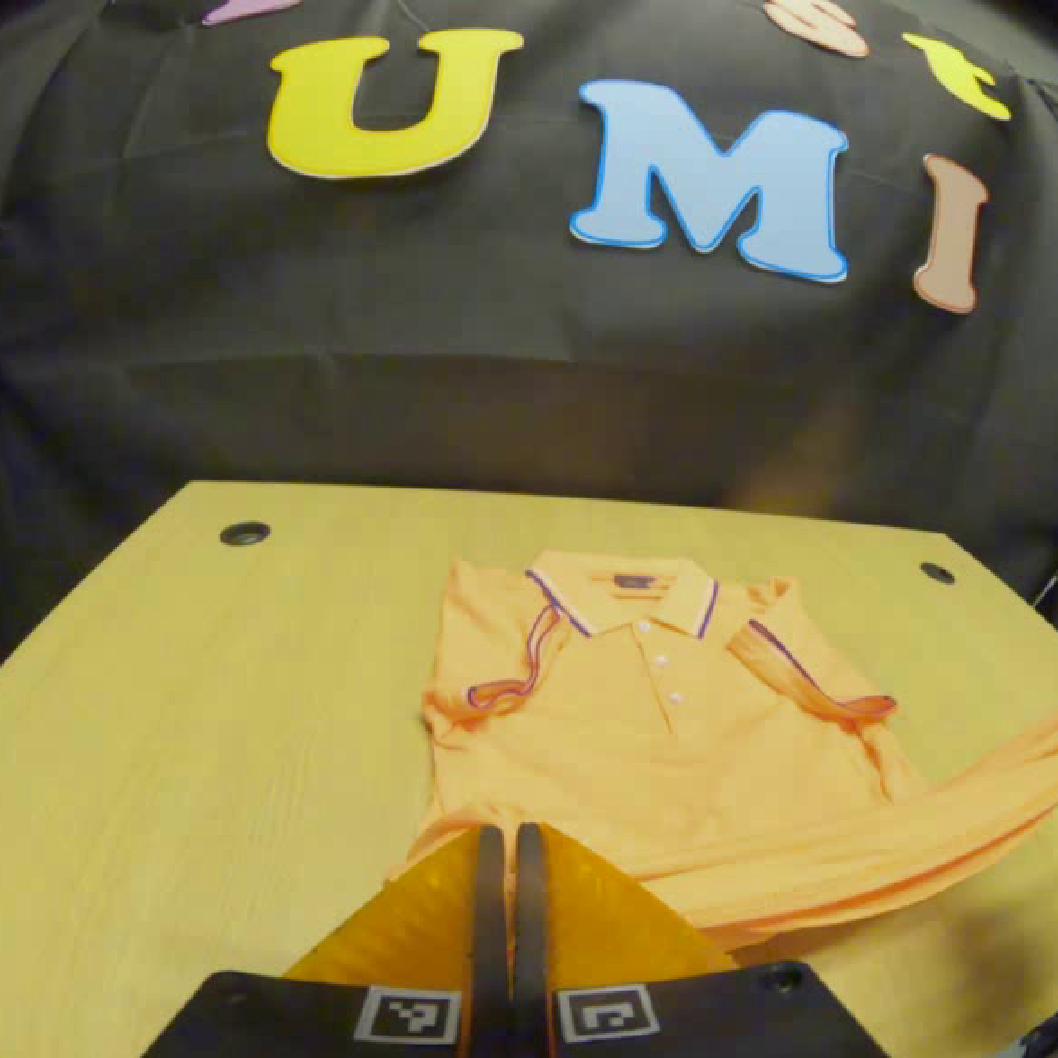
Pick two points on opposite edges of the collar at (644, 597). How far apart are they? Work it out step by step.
True size ≈ 16.6 cm
Edge pixels: (546, 592), (717, 601)
Size in pixels = √((717 − 546)² + (601 − 592)²) = 171 px
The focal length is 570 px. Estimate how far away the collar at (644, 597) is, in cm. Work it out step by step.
Depth = focal length × true size ÷ size in pixels = 570 × 16.6 ÷ 171 = 55.3 cm
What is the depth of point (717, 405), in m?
0.691
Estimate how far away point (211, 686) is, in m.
0.395
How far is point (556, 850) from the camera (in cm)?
12.6
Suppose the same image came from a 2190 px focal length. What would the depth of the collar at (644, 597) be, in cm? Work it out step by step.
Depth = focal length × true size ÷ size in pixels = 2190 × 16.6 ÷ 171 = 212.6 cm
